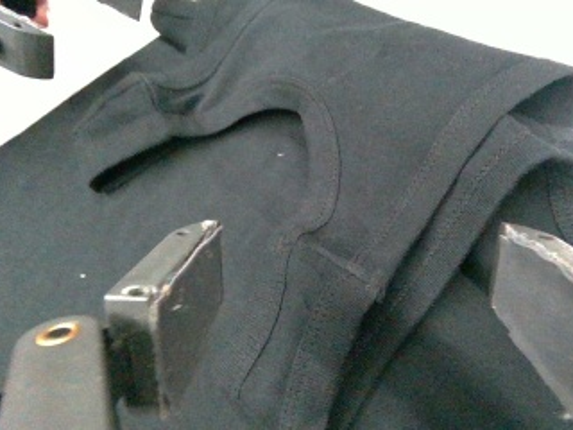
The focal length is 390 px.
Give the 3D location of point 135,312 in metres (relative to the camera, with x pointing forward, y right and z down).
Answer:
(0.067, -0.025, 0.016)

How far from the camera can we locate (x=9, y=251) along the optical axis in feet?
0.768

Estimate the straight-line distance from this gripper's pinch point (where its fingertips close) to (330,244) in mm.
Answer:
43

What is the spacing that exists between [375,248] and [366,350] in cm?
3.8

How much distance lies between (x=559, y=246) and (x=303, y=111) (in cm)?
13.3

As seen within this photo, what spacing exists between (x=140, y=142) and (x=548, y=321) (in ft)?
0.699

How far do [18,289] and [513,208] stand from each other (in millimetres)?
243

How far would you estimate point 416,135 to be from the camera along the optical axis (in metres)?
0.153

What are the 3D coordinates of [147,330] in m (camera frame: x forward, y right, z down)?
(0.067, -0.023, 0.019)

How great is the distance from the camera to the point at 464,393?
0.125 meters

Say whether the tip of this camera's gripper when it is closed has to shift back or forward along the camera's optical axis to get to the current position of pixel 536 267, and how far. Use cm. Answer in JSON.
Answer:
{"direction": "back", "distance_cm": 3.5}

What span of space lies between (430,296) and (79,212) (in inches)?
7.80

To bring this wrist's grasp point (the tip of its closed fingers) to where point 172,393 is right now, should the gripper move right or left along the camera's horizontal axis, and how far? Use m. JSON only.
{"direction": "left", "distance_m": 0.039}

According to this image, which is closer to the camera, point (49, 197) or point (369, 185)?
point (369, 185)

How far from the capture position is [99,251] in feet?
0.696

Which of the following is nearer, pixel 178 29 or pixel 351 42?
pixel 351 42

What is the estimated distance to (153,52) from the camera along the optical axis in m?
0.304

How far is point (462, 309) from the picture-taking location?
13.9 cm

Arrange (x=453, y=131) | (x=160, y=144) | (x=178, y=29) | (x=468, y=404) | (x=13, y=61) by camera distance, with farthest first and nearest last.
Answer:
(x=178, y=29) → (x=160, y=144) → (x=13, y=61) → (x=453, y=131) → (x=468, y=404)

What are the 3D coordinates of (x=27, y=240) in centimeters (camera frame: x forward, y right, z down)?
(23.4, -14.7, 1.5)

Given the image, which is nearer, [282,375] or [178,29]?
[282,375]

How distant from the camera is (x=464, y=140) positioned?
0.465 feet

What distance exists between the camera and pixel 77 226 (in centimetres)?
22.8

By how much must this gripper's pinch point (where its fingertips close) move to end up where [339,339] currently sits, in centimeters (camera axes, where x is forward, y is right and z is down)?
(2.0, 0.0, 3.6)

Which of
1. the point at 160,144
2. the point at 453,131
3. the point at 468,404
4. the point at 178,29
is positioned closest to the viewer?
the point at 468,404

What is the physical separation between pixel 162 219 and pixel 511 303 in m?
0.171

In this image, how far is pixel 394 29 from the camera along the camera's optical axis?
180 mm
